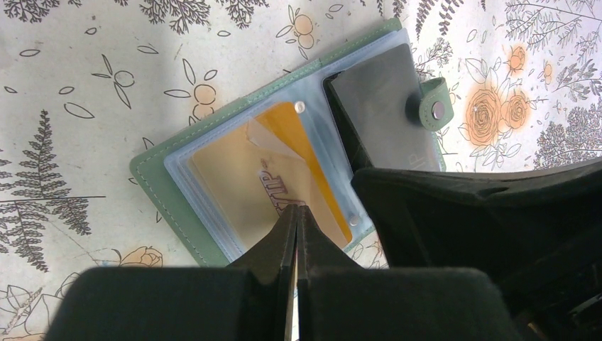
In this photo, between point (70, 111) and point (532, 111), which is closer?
point (70, 111)

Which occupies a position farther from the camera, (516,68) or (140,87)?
(516,68)

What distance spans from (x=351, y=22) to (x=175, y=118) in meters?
0.105

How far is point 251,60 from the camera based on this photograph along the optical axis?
0.468ft

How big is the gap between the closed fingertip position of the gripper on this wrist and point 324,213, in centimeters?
1.9

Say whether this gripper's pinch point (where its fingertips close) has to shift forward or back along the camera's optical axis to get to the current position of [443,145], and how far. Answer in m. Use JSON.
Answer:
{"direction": "forward", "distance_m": 0.058}

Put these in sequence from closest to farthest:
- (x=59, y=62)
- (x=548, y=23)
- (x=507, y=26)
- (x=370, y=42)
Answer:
(x=59, y=62) < (x=370, y=42) < (x=507, y=26) < (x=548, y=23)

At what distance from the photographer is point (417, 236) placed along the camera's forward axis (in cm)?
12.9

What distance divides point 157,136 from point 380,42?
0.125 m

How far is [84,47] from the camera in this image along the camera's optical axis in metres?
0.114

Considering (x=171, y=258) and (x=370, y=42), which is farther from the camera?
(x=370, y=42)

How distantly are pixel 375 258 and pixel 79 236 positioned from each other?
0.514ft

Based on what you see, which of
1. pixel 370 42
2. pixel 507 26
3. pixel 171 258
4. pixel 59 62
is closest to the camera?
pixel 59 62

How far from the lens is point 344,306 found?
1.23 inches

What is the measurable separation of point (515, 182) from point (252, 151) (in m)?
0.102

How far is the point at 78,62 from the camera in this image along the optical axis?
114 millimetres

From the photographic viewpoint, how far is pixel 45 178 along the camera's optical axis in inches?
4.49

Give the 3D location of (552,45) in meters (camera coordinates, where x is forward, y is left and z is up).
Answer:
(0.250, -0.207, 0.106)

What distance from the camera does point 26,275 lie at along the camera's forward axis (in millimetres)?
115

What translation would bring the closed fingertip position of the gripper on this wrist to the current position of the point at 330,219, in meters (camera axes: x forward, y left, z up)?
(0.015, -0.017, -0.006)

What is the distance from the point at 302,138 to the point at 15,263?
12.5cm

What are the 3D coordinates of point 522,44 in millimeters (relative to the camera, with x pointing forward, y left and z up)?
(232, -169, 99)

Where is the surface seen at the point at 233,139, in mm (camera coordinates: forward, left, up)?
(134, 30, 15)

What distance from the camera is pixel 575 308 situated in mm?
79

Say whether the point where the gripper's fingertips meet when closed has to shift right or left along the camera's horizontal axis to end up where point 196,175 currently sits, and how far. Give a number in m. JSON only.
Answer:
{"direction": "left", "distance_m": 0.042}

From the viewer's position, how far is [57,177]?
0.115 metres

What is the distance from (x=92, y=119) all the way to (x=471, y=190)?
0.470 feet
